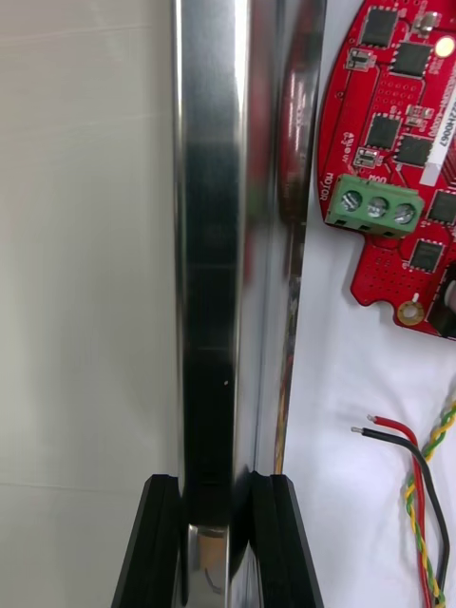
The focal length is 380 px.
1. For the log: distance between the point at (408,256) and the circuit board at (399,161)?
around 2.2 cm
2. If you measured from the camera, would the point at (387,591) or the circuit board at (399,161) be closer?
the circuit board at (399,161)
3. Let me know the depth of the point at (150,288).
around 10.3 cm
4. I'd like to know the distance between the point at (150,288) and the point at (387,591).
around 13.3 cm
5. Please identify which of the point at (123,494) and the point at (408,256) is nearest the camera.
the point at (408,256)
